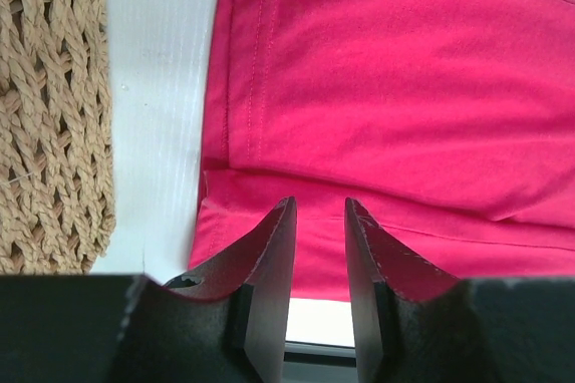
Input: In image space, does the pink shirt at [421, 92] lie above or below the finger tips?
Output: above
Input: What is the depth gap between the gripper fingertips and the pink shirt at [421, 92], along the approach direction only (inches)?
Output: roughly 3.6 in
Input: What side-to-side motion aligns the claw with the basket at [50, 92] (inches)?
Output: 4.2 in to the left
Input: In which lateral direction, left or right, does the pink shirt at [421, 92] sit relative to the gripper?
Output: right
